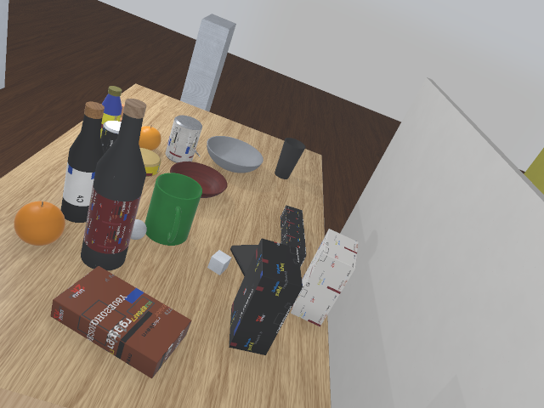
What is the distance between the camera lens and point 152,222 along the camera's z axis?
84.7 cm

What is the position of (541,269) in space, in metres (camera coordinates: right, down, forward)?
(0.401, 0.097, 0.645)

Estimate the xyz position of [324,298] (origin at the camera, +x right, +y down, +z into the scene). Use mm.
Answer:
(96, 174, 798)

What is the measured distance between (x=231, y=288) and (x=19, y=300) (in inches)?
13.85

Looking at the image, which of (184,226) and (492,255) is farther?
(184,226)

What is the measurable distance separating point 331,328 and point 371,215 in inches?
15.67

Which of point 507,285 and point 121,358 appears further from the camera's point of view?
point 507,285

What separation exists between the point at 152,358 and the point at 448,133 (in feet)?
2.923

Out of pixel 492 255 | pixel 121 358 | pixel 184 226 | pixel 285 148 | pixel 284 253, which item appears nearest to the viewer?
pixel 121 358

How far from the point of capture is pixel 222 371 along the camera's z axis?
671 mm

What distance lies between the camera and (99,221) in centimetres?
69.7

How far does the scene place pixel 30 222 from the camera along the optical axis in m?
0.703

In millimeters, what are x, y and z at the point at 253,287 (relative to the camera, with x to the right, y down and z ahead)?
(-28, 128, 663)

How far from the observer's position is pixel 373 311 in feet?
3.829

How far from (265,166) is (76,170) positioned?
65.0 centimetres

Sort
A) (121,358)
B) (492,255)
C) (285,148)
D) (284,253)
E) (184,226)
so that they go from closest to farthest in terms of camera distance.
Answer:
(121,358)
(284,253)
(492,255)
(184,226)
(285,148)

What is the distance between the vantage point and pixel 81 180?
30.63 inches

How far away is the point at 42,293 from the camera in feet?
2.200

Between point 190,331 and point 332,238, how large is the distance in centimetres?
30.1

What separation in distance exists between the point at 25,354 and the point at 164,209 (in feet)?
1.089

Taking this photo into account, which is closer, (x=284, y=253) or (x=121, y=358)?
(x=121, y=358)

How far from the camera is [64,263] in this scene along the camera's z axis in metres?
0.734

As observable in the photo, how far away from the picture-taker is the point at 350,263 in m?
0.761
